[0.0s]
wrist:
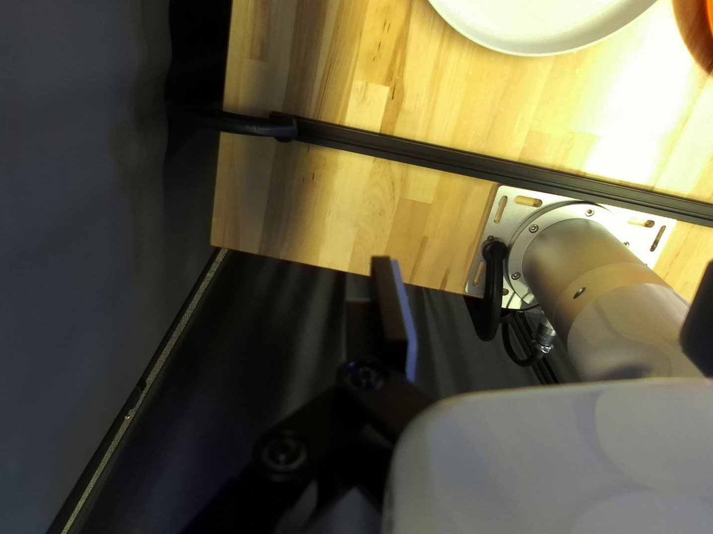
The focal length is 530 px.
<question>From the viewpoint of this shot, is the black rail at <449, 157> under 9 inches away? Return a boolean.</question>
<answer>False</answer>
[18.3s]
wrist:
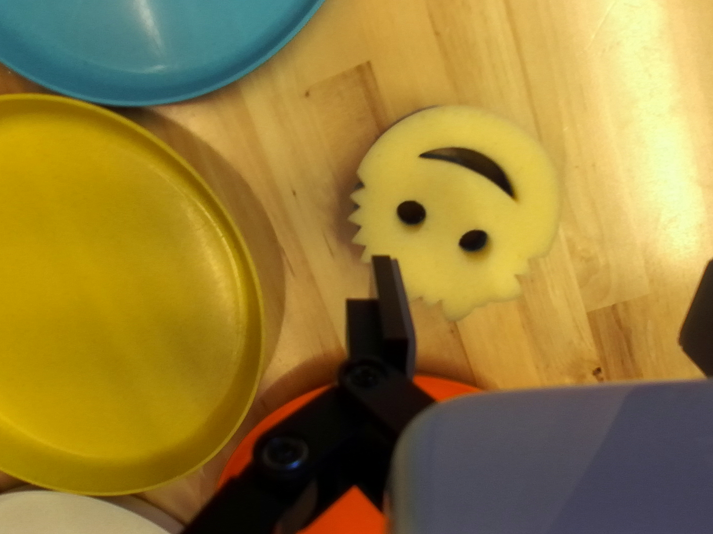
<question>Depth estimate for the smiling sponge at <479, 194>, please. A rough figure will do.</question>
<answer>Around 10 inches</answer>
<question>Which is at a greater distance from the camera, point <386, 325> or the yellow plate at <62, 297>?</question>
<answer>The yellow plate at <62, 297></answer>
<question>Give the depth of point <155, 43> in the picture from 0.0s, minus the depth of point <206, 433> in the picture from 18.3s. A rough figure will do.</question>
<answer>9 inches</answer>
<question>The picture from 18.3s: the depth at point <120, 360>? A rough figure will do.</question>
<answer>Around 13 inches</answer>
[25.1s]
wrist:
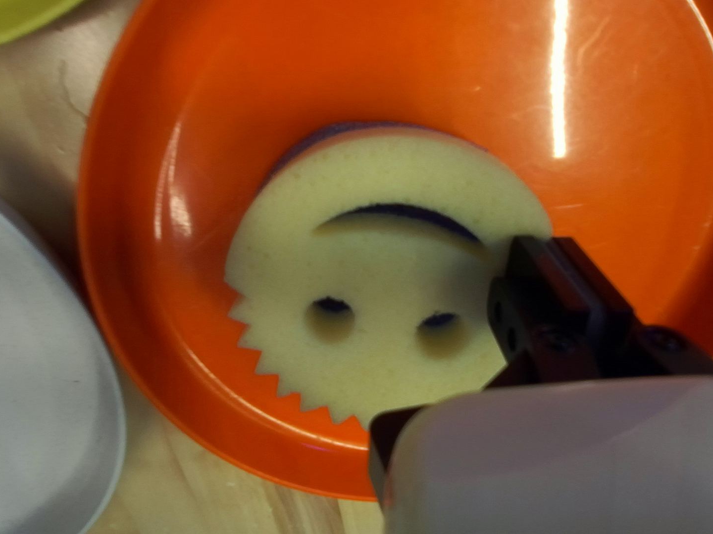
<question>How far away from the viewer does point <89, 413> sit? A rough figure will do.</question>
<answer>Around 9 inches</answer>
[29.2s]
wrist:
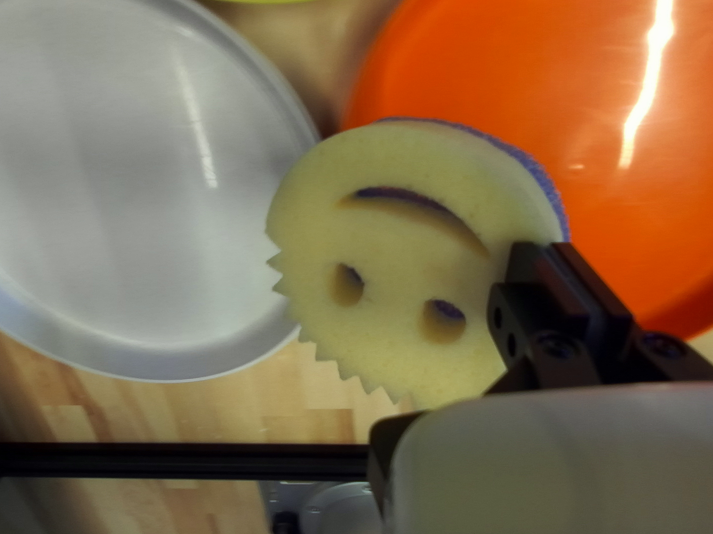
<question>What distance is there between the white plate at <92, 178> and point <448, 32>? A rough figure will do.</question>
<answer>Around 8 inches</answer>
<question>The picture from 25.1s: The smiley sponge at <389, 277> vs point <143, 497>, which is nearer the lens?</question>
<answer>The smiley sponge at <389, 277></answer>
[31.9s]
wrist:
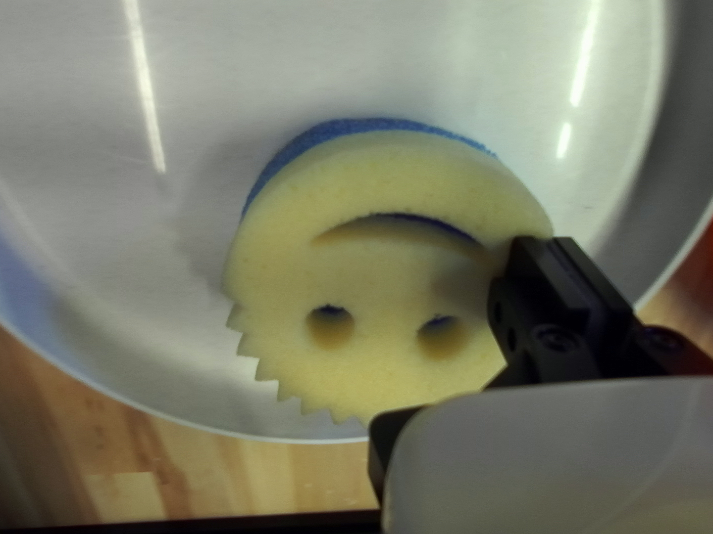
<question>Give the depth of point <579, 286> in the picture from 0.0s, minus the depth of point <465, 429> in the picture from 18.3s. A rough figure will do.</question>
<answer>14 inches</answer>
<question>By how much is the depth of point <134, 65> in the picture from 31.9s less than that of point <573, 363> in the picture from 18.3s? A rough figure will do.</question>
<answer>7 inches</answer>
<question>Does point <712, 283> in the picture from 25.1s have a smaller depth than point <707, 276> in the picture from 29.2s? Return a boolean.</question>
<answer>True</answer>
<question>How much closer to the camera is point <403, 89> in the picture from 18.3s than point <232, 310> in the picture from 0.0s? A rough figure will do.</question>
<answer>26 inches</answer>
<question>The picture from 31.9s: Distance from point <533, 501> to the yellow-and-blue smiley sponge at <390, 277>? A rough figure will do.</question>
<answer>Around 4 inches</answer>
